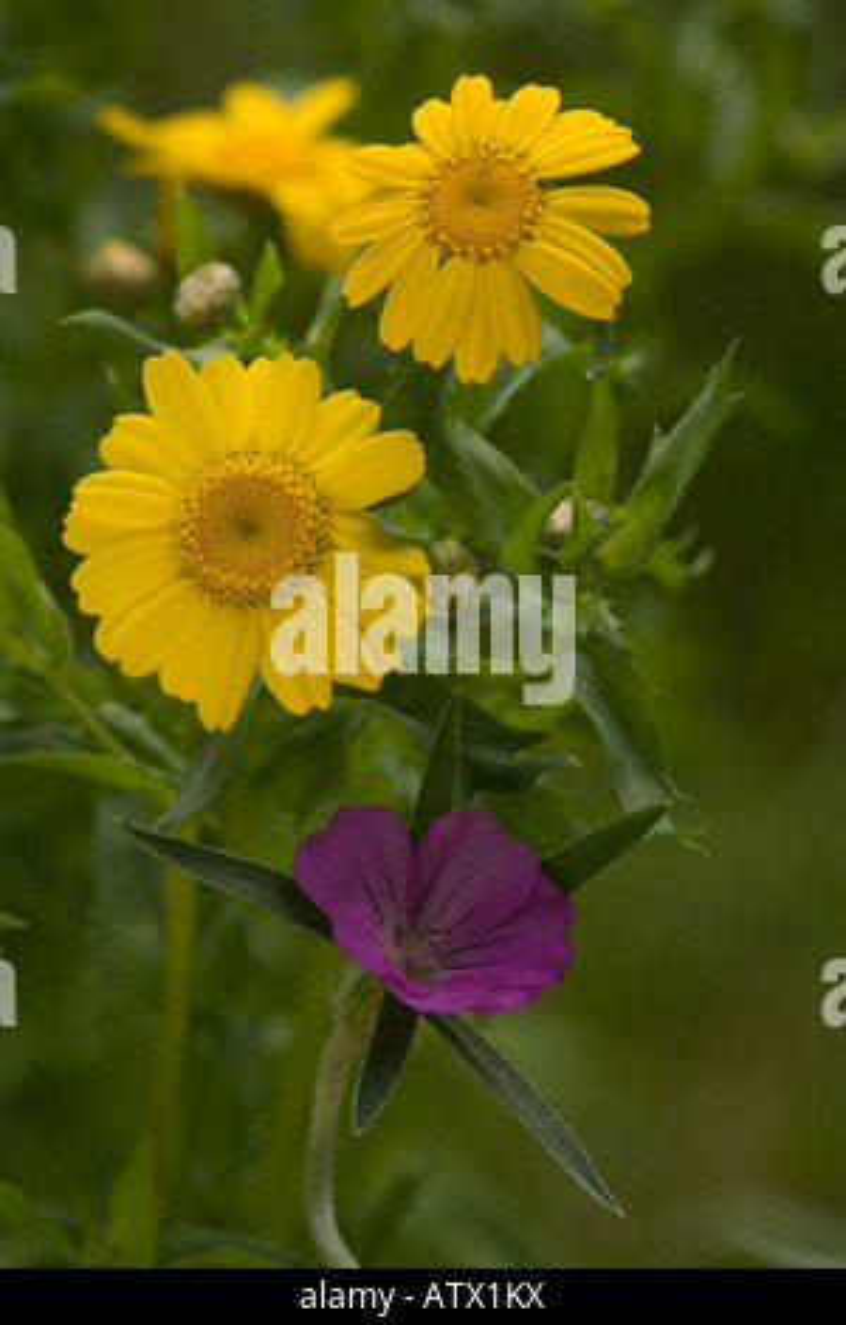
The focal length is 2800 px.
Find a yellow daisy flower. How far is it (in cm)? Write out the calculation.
Location: (232, 522)
Endpoints: (131, 675), (320, 376)
Size in the image = sqrt((320 - 131)^2 + (675 - 376)^2) = 354 px
True size ≈ 4.1 cm
Depth = focal length * true size / size in the image = 2800 * 4.1 / 354 = 32.4 cm
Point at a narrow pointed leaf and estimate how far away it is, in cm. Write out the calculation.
Location: (238, 878)
Endpoints: (125, 827), (331, 926)
Size in the image = sqrt((331 - 125)^2 + (926 - 827)^2) = 229 px
True size ≈ 2.7 cm
Depth = focal length * true size / size in the image = 2800 * 2.7 / 229 = 33.0 cm
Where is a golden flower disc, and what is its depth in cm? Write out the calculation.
Location: (252, 528)
Endpoints: (184, 562), (317, 491)
Size in the image = sqrt((317 - 184)^2 + (562 - 491)^2) = 151 px
True size ≈ 1.8 cm
Depth = focal length * true size / size in the image = 2800 * 1.8 / 151 = 33.4 cm
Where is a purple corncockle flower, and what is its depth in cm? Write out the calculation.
Location: (438, 909)
Endpoints: (300, 847), (568, 962)
Size in the image = sqrt((568 - 300)^2 + (962 - 847)^2) = 292 px
True size ≈ 3.6 cm
Depth = focal length * true size / size in the image = 2800 * 3.6 / 292 = 34.5 cm
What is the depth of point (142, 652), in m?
0.324
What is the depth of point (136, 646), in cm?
32.4
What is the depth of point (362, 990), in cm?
35.0
